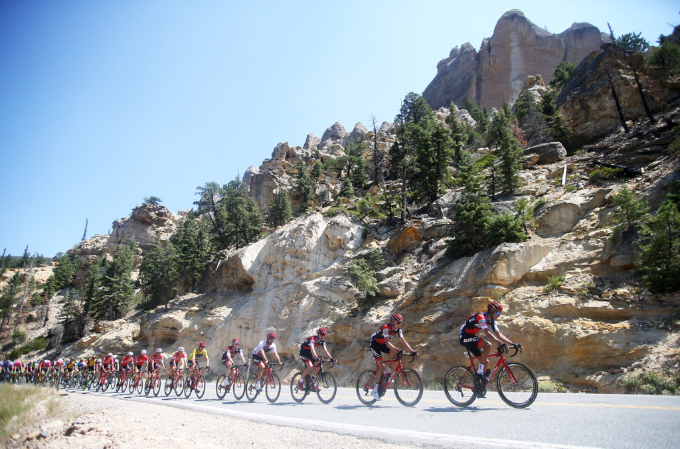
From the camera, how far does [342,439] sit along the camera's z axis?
5418 mm

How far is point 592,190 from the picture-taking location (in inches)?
733

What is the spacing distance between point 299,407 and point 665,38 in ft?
159

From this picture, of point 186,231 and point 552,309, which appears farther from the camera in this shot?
point 186,231

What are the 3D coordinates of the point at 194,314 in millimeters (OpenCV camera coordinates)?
(-13212, 8193, 32594)

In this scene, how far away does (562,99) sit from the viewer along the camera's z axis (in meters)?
35.2

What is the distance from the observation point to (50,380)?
26.3m

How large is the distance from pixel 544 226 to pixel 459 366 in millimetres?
14041

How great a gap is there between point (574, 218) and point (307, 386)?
51.4ft

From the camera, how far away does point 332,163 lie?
173 ft

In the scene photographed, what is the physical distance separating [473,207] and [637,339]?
401 inches

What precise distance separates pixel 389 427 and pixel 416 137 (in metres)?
33.2

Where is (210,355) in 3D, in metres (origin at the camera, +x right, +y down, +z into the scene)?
(-10.57, 10.73, 29.28)

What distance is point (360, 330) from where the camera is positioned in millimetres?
21844

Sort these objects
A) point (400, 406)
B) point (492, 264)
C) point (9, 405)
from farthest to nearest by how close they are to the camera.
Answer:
point (492, 264) > point (9, 405) > point (400, 406)

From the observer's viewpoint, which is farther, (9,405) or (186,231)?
(186,231)

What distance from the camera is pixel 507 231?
18.2 metres

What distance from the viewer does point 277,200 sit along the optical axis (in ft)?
145

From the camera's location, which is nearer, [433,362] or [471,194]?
[433,362]

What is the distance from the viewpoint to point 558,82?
50219mm

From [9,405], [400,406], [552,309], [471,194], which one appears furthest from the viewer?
[471,194]

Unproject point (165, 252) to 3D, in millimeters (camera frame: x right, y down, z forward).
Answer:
(-21519, 3402, 44188)

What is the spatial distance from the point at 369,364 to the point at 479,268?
25.5ft
